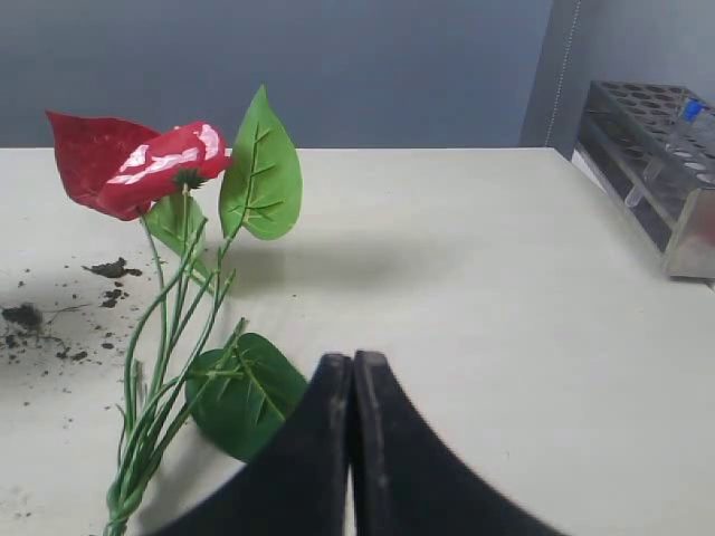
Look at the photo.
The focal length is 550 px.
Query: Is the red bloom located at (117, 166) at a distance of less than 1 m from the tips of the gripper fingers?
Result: Yes.
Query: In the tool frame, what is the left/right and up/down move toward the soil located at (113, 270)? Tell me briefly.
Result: You'd move 0.203 m left and 0.114 m down.
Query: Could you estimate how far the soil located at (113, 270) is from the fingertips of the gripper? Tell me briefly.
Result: Roughly 0.410 m.
